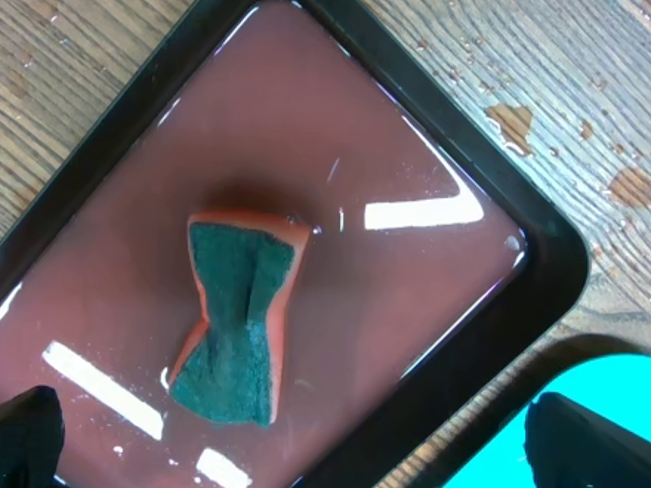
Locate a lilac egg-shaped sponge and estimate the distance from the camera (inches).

Not in this picture.

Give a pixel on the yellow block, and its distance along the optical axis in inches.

Can't see any yellow block.

